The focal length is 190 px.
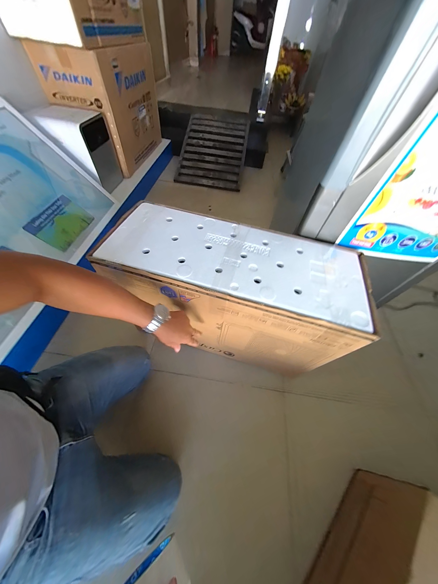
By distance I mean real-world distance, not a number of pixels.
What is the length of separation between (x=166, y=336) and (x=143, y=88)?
1.98m

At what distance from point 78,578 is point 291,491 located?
628mm

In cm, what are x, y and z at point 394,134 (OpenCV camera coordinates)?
(36.5, -32.8, 38.7)

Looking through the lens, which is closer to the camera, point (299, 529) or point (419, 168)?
point (419, 168)

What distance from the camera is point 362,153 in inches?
16.72

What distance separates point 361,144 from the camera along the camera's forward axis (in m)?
0.41

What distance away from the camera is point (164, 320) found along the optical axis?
1.463ft

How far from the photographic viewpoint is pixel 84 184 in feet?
3.53

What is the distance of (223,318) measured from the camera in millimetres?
561

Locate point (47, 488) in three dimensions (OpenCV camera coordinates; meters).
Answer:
(-0.282, 0.323, 0.306)

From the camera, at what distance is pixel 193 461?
69.4cm

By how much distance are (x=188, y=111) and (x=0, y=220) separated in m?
2.13

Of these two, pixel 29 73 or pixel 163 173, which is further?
pixel 163 173

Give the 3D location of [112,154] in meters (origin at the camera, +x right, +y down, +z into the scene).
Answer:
(-0.731, -0.941, 1.277)

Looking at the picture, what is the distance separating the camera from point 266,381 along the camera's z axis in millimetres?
807

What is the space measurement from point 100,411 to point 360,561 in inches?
29.88

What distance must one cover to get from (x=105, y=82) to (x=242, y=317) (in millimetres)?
1550

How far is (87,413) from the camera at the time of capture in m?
0.50

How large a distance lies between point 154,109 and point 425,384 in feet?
8.55

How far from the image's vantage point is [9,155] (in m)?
0.83

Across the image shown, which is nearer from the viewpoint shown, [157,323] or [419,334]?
[157,323]

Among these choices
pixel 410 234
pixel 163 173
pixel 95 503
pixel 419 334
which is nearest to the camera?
pixel 95 503

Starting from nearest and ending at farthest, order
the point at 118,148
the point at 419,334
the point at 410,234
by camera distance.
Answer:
the point at 410,234 < the point at 419,334 < the point at 118,148
